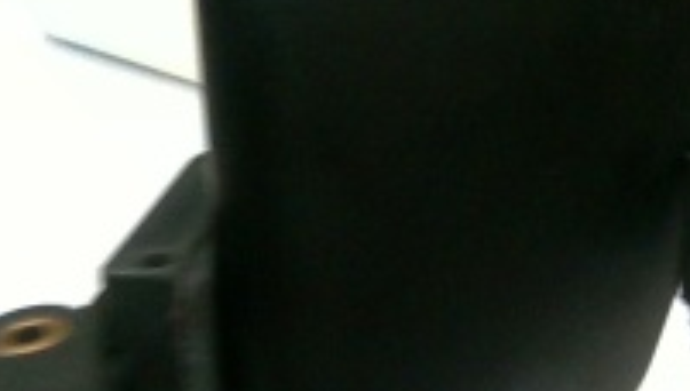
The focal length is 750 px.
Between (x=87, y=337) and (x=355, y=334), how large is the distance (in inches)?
1.02

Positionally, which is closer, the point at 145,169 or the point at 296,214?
the point at 296,214

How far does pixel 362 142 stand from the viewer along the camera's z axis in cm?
6.9

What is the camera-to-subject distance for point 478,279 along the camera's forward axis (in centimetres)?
8.7

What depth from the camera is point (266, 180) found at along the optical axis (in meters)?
0.068

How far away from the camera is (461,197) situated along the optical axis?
7.9 centimetres

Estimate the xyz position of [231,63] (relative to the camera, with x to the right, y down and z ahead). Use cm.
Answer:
(-0.9, -1.1, 6.2)

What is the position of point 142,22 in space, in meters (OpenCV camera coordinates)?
(-0.079, -0.069, 0.302)

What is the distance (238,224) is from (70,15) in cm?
27.9

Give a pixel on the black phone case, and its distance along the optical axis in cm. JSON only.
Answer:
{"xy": [444, 132], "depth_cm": 7.3}

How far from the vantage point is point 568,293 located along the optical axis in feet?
0.325

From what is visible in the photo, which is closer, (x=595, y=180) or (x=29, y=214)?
(x=595, y=180)

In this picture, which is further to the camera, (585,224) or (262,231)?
(585,224)

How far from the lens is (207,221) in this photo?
0.266 ft

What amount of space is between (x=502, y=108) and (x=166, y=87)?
0.881 ft

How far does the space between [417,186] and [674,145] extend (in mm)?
45

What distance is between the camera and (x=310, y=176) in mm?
68

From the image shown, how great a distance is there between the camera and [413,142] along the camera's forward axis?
72 mm
